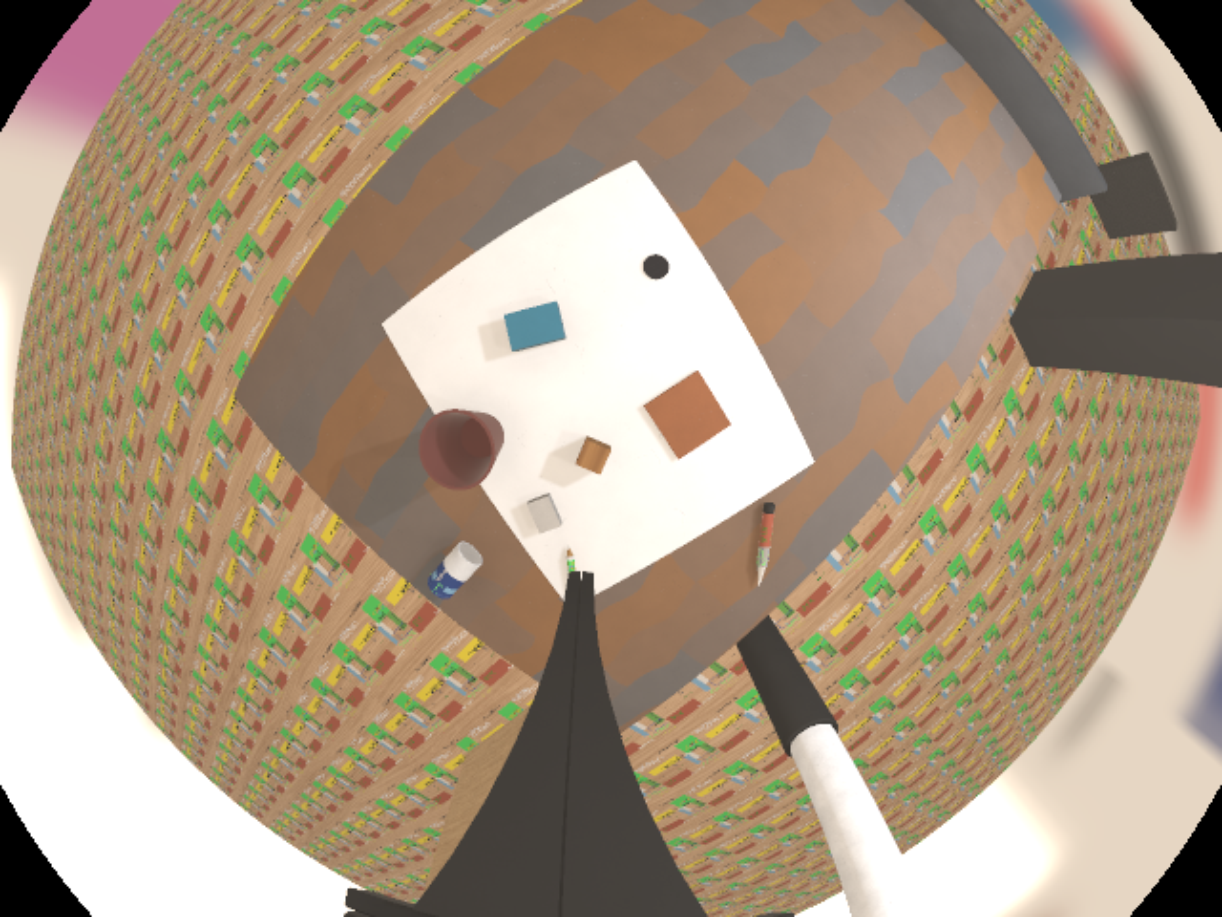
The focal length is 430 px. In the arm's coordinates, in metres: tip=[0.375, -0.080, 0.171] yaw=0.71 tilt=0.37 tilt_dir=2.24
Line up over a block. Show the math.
Block: at (592, 455)
Spot straight below the gripper: (594, 452)
Offset right in the image ≈ -0.001 m
Offset up in the image ≈ -0.003 m
Image right, in the arm's axes = (cos(yaw), sin(yaw)) = (cos(0.71), sin(0.71)) = (0.758, 0.652)
Image up, in the arm's axes = (-sin(yaw), cos(yaw)) = (-0.652, 0.758)
Move = offset right · image right + offset up · image up = -0.001 · (0.758, 0.652) + (-0.003) · (-0.652, 0.758) = (0.001, -0.003) m
Goal = tip + move = (0.375, -0.080) + (0.001, -0.003) = (0.376, -0.083) m
Length of the move = √(0.001² + (-0.003)²) = 0.003 m
Lined up before the move (within 0.02 m)? 0.003 < 0.02, so yes
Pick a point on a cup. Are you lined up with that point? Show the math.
Cup: at (461, 447)
Spot straight below the gripper: (594, 452)
Offset right in the image ≈ -0.134 m
Offset up in the image ≈ 0.002 m
Image right, in the arm's axes = (cos(yaw), sin(yaw)) = (cos(0.71), sin(0.71)) = (0.758, 0.652)
Image up, in the arm's axes = (-sin(yaw), cos(yaw)) = (-0.652, 0.758)
Move = offset right · image right + offset up · image up = -0.134 · (0.758, 0.652) + 0.002 · (-0.652, 0.758) = (-0.103, -0.086) m
Goal = tip + move = (0.375, -0.080) + (-0.103, -0.086) = (0.272, -0.166) m
Length of the move = √((-0.103)² + (-0.086)²) = 0.134 m
Lined up (within 0.02 m)? 0.134 ≥ 0.02, so no
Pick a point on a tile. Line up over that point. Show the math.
Tile: at (688, 415)
Spot straight below the gripper: (594, 452)
Offset right in the image ≈ 0.091 m
Offset up in the image ≈ 0.032 m
Image right, in the arm's axes = (cos(yaw), sin(yaw)) = (cos(0.71), sin(0.71)) = (0.758, 0.652)
Image up, in the arm's axes = (-sin(yaw), cos(yaw)) = (-0.652, 0.758)
Move = offset right · image right + offset up · image up = 0.091 · (0.758, 0.652) + 0.032 · (-0.652, 0.758) = (0.048, 0.084) m
Goal = tip + move = (0.375, -0.080) + (0.048, 0.084) = (0.423, 0.004) m
Length of the move = √(0.048² + 0.084²) = 0.097 m
Lined up before the move (within 0.02 m)? 0.097 ≥ 0.02, so no
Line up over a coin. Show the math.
Coin: at (655, 266)
Spot straight below the gripper: (594, 452)
Offset right in the image ≈ 0.059 m
Offset up in the image ≈ 0.180 m
Image right, in the arm's axes = (cos(yaw), sin(yaw)) = (cos(0.71), sin(0.71)) = (0.758, 0.652)
Image up, in the arm's axes = (-sin(yaw), cos(yaw)) = (-0.652, 0.758)
Move = offset right · image right + offset up · image up = 0.059 · (0.758, 0.652) + 0.180 · (-0.652, 0.758) = (-0.073, 0.175) m
Goal = tip + move = (0.375, -0.080) + (-0.073, 0.175) = (0.302, 0.095) m
Length of the move = √((-0.073)² + 0.175²) = 0.190 m
Lined up before the move (within 0.02 m)? 0.190 ≥ 0.02, so no
